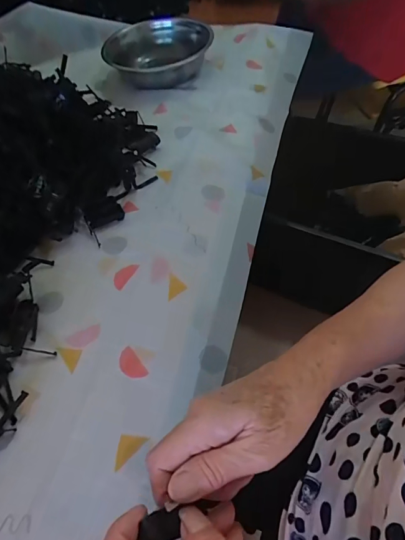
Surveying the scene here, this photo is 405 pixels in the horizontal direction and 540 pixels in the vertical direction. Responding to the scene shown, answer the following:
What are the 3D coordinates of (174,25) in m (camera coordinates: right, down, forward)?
(-0.054, -0.475, 0.715)

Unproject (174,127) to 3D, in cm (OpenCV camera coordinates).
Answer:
(-4.5, -22.6, 58.6)

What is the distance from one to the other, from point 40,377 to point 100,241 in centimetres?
18.1

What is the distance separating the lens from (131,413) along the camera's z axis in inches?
13.56

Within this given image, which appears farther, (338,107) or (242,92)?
(338,107)

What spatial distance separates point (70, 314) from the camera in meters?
0.42

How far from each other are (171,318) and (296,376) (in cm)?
18.1

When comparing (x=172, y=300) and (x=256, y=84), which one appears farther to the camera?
(x=256, y=84)

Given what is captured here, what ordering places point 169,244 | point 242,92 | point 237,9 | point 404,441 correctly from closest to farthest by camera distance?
point 404,441 → point 169,244 → point 242,92 → point 237,9

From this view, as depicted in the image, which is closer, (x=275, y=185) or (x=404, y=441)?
(x=404, y=441)

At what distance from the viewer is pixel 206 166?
0.52 metres

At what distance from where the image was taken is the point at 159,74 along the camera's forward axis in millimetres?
635

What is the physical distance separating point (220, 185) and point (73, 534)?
1.356 ft

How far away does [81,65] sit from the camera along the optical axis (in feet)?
2.64

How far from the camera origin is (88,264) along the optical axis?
0.46m

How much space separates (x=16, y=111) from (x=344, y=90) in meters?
0.93

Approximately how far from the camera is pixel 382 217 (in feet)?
3.39

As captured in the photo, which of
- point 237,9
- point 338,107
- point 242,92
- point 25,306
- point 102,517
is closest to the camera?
point 102,517

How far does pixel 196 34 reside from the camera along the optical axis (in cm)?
71.4

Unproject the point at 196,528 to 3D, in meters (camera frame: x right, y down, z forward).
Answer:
(-0.003, 0.149, 0.212)

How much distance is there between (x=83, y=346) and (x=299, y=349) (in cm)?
23.5

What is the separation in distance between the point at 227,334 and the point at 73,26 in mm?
751

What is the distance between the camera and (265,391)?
237mm
